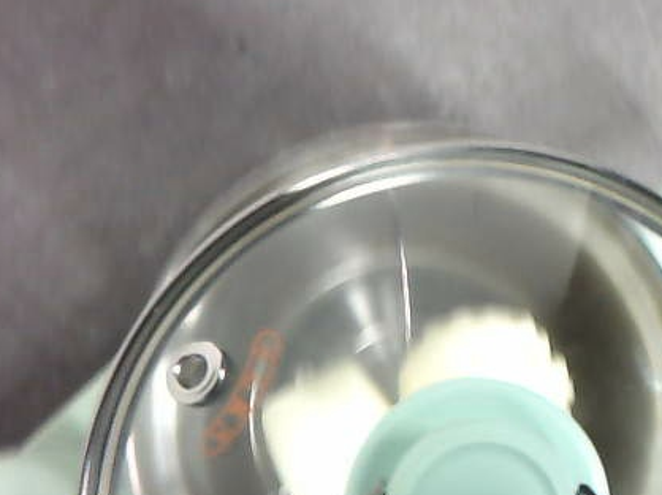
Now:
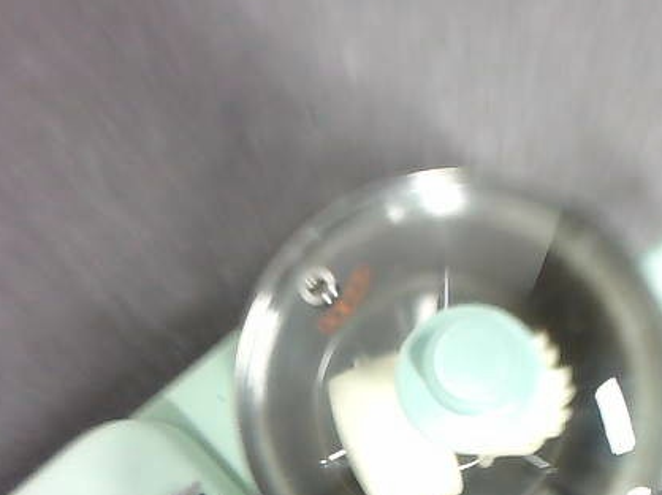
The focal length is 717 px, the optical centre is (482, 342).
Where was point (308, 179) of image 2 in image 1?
[239, 124]
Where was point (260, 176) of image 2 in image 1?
[179, 122]
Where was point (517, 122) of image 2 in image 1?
[491, 45]
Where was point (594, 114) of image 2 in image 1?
[584, 32]
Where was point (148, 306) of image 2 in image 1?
[50, 289]
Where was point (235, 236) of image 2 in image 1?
[153, 198]
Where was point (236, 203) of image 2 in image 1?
[152, 157]
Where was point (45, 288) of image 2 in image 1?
out of view
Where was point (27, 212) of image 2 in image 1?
out of view
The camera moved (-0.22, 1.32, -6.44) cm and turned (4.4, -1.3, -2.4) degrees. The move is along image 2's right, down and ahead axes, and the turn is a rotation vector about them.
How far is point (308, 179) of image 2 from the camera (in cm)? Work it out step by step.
Same point in image 1: (239, 124)
Lens distortion: small
Corrected for the turn = (239, 124) rotated by (-4.4, 1.3, 2.4) degrees = (270, 175)
Disparity in x = 270 - 308 = -38 px
Pixels from centre = 270 - 482 = -212 px
Depth = (focal length * move right - pixels from centre * move ahead) / disparity = (717 * (-0.22) - (-212) * (-6.44)) / (-38) = (-157.74 - 1365.28) / (-38) = -1523.02 / (-38) = 40.1 cm
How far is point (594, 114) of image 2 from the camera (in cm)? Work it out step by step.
Same point in image 1: (584, 32)
Lens distortion: small
Corrected for the turn = (584, 32) rotated by (-4.4, 1.3, 2.4) degrees = (609, 99)
Disparity in x = 609 - 594 = 15 px
Pixels from centre = 609 - 482 = 127 px
Depth = (focal length * move right - pixels from centre * move ahead) / disparity = (717 * (-0.22) - 127 * (-6.44)) / 15 = (-157.74 - (-817.88)) / 15 = 660.14 / 15 = 44.0 cm
